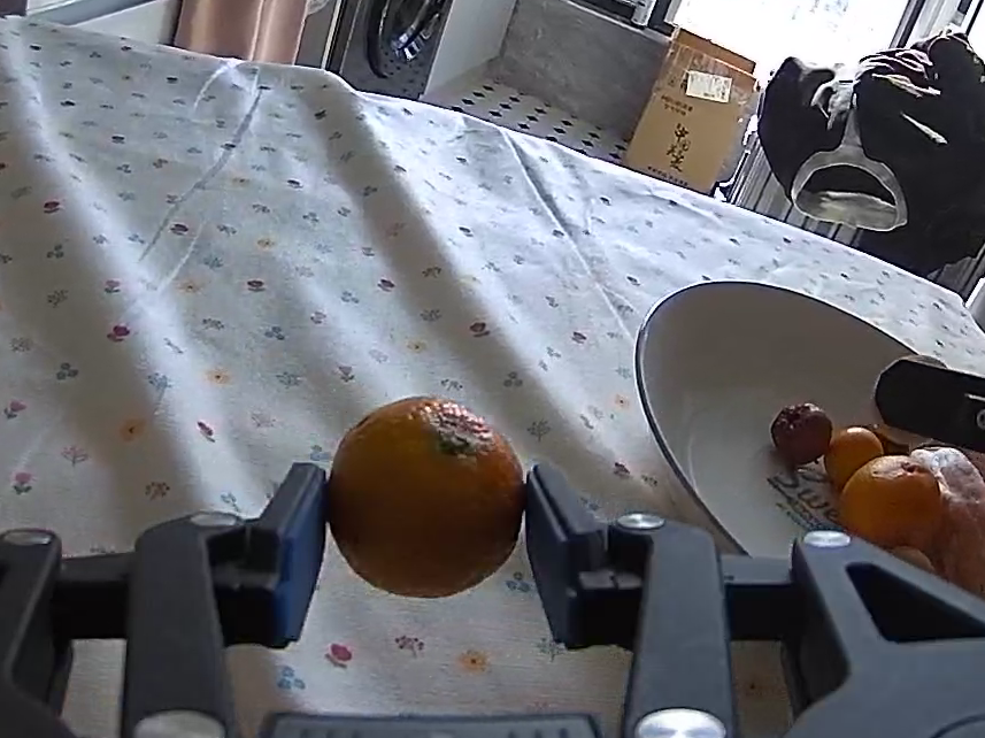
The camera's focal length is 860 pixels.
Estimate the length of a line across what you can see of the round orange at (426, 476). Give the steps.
Real span ≈ 3.5 cm
Edge pixels: (426, 397), (426, 598)
Apparent span = 598 - 397 = 201 px
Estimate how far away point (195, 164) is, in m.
0.39
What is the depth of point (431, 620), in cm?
22.5
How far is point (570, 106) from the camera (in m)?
2.84
